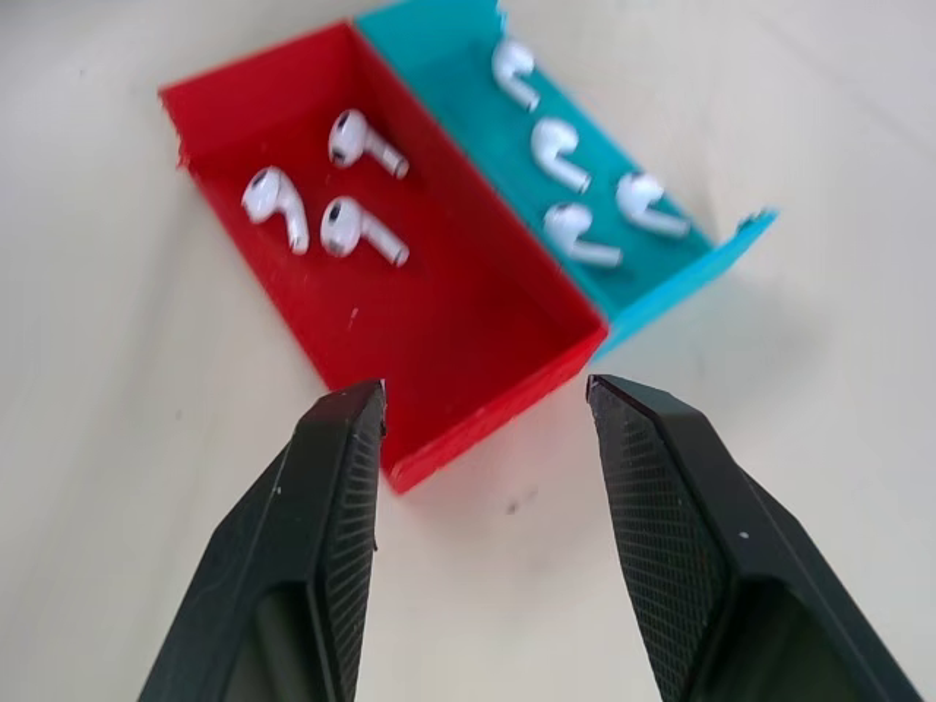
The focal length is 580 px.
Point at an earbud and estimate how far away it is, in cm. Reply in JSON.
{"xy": [271, 193], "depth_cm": 20.3}
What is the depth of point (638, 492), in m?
0.08
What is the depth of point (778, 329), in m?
0.21
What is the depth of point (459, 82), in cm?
25.7
